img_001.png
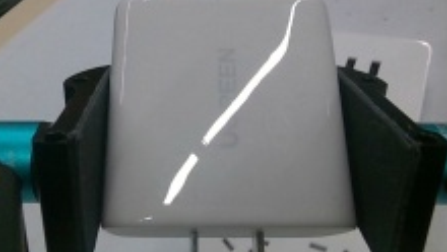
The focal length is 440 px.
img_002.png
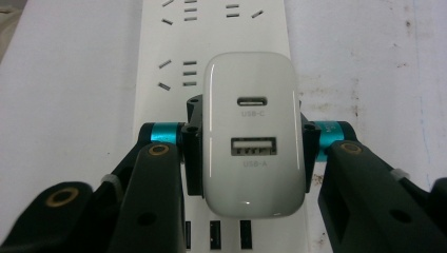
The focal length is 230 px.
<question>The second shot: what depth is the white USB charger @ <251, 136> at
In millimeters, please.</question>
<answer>79 mm.</answer>
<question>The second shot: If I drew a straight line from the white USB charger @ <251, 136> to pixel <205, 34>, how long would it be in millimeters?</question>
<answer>80 mm.</answer>
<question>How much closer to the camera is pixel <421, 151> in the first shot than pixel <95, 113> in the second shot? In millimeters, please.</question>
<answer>93 mm.</answer>
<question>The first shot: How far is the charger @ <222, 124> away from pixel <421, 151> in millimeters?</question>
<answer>32 mm.</answer>
